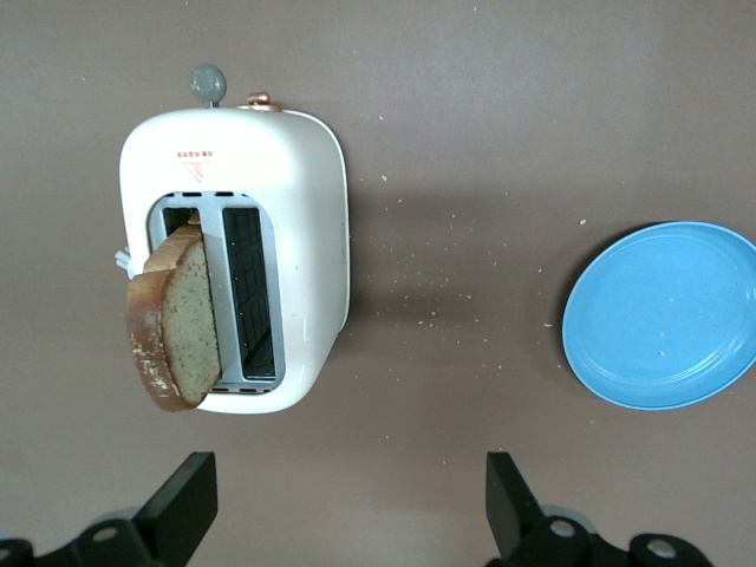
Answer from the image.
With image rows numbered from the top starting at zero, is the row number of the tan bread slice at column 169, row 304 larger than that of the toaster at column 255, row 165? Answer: yes
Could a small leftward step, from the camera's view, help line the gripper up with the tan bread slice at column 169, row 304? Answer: yes
